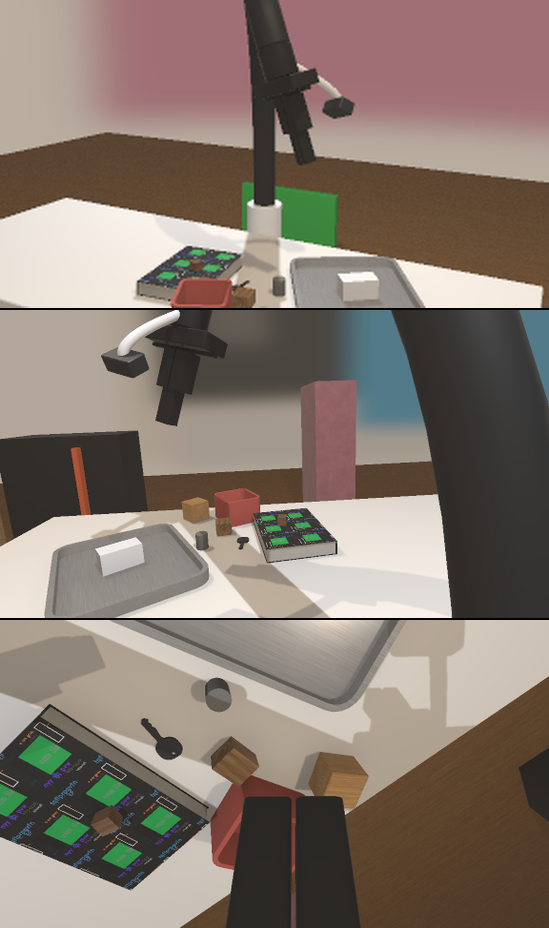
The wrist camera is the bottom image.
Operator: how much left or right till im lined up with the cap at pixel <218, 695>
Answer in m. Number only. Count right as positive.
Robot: -0.068
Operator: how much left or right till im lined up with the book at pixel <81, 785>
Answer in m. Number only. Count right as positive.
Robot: -0.194
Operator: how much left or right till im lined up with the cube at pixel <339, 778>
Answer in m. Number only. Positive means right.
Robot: +0.045
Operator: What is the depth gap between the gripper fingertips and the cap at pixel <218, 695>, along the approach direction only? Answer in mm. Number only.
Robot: 187
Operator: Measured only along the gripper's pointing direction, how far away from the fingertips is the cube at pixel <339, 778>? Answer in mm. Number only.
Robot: 181
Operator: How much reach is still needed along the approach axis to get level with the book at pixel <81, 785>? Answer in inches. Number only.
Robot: 5.7
